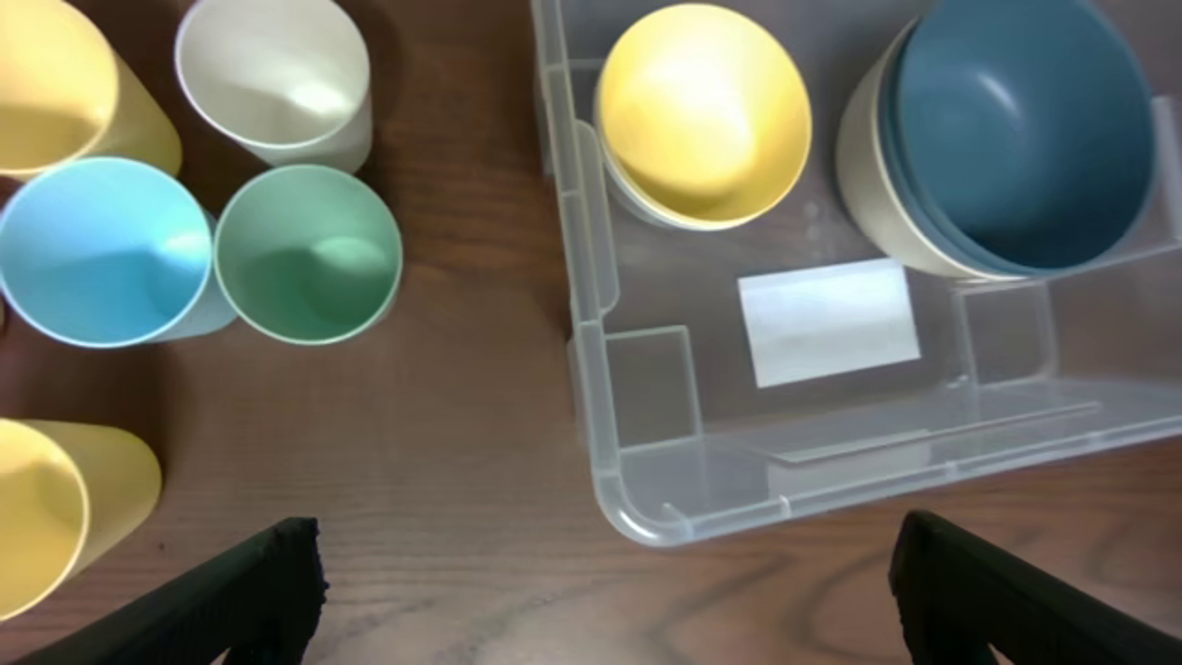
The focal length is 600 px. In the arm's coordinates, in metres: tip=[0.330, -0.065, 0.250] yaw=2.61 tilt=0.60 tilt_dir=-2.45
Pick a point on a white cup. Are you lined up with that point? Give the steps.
White cup: pixel (272, 58)
Spot straight below the gripper: (487, 435)
Gap right in the image ≈ -0.113 m
Gap up in the image ≈ 0.184 m
Image right, in the arm's axes = (cos(yaw), sin(yaw)) = (cos(2.61), sin(2.61)) = (-0.862, 0.507)
Image up, in the arm's axes = (-sin(yaw), cos(yaw)) = (-0.507, -0.862)
Move = gap right × image right + gap up × image up = -0.113 × (-0.862, 0.507) + 0.184 × (-0.507, -0.862) = (0.004, -0.216) m
New position = tip + move = (0.330, -0.065) + (0.004, -0.216) = (0.334, -0.281) m
Distance to move = √(0.004² + (-0.216)²) = 0.216 m
Lined up (within 0.02 m)? 0.216 ≥ 0.02, so no
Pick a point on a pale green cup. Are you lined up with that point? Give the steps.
Pale green cup: pixel (309, 241)
Spot straight below the gripper: (487, 435)
Gap right in the image ≈ -0.099 m
Gap up in the image ≈ 0.104 m
Image right, in the arm's axes = (cos(yaw), sin(yaw)) = (cos(2.61), sin(2.61)) = (-0.862, 0.507)
Image up, in the arm's axes = (-sin(yaw), cos(yaw)) = (-0.507, -0.862)
Move = gap right × image right + gap up × image up = -0.099 × (-0.862, 0.507) + 0.104 × (-0.507, -0.862) = (0.033, -0.140) m
New position = tip + move = (0.330, -0.065) + (0.033, -0.140) = (0.363, -0.205) m
Distance to move = √(0.033² + (-0.140)²) = 0.144 m
Lined up (within 0.02 m)? 0.144 ≥ 0.02, so no
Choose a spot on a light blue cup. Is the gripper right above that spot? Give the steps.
Light blue cup: pixel (108, 283)
Spot straight below the gripper: (487, 435)
Gap right in the image ≈ -0.183 m
Gap up in the image ≈ 0.072 m
Image right, in the arm's axes = (cos(yaw), sin(yaw)) = (cos(2.61), sin(2.61)) = (-0.862, 0.507)
Image up, in the arm's axes = (-sin(yaw), cos(yaw)) = (-0.507, -0.862)
Move = gap right × image right + gap up × image up = -0.183 × (-0.862, 0.507) + 0.072 × (-0.507, -0.862) = (0.121, -0.155) m
New position = tip + move = (0.330, -0.065) + (0.121, -0.155) = (0.451, -0.220) m
Distance to move = √(0.121² + (-0.155)²) = 0.197 m
Lined up (within 0.02 m)? 0.197 ≥ 0.02, so no
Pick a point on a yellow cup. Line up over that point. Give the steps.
Yellow cup: pixel (80, 470)
Spot straight below the gripper: (487, 435)
Gap right in the image ≈ -0.163 m
Gap up in the image ≈ -0.009 m
Image right, in the arm's axes = (cos(yaw), sin(yaw)) = (cos(2.61), sin(2.61)) = (-0.862, 0.507)
Image up, in the arm's axes = (-sin(yaw), cos(yaw)) = (-0.507, -0.862)
Move = gap right × image right + gap up × image up = -0.163 × (-0.862, 0.507) + (-0.009) × (-0.507, -0.862) = (0.145, -0.075) m
New position = tip + move = (0.330, -0.065) + (0.145, -0.075) = (0.475, -0.140) m
Distance to move = √(0.145² + (-0.075)²) = 0.163 m
Lined up already (within 0.02 m)? 0.163 ≥ 0.02, so no
